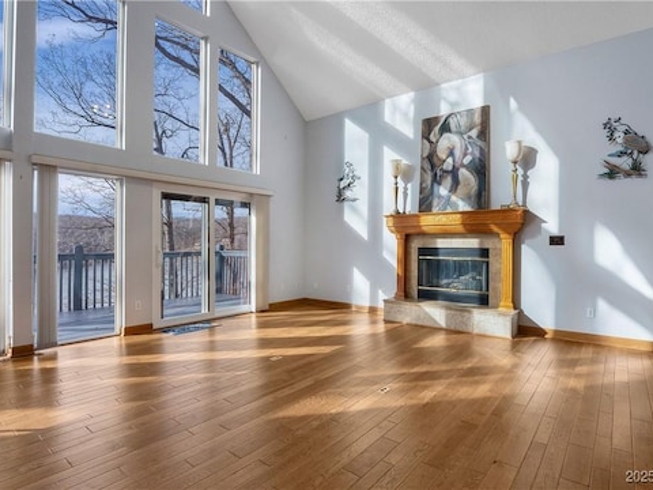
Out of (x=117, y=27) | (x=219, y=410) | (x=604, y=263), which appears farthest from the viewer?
(x=117, y=27)

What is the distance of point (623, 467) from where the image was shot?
1847mm

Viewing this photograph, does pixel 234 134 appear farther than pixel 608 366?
Yes

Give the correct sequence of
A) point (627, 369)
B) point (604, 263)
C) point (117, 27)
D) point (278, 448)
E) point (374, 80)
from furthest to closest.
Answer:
point (374, 80), point (117, 27), point (604, 263), point (627, 369), point (278, 448)

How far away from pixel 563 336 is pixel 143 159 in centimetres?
580

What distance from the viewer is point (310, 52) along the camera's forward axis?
597cm

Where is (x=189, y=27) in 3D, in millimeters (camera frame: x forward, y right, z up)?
(5563, -1969, 3166)

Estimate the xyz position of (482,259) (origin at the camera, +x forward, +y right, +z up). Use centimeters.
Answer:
(497, 217, -20)

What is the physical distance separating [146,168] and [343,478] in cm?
460

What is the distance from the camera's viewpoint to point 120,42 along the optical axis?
16.1 feet

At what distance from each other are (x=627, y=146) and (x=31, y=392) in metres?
6.18

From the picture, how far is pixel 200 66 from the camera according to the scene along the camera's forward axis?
5.78 m

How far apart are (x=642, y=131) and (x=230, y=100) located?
18.7ft

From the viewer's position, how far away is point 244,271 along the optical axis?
6.42 meters

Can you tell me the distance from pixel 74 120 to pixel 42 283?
1.91 metres

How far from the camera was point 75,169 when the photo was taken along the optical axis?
4.48m

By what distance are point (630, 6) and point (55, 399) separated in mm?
6490

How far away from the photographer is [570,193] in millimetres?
4294

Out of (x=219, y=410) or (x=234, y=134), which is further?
(x=234, y=134)

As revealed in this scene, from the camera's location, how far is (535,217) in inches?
180

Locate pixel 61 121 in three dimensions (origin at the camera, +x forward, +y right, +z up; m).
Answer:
(4.50, -3.02, 1.41)

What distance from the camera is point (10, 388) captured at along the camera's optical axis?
125 inches

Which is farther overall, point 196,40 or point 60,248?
point 196,40
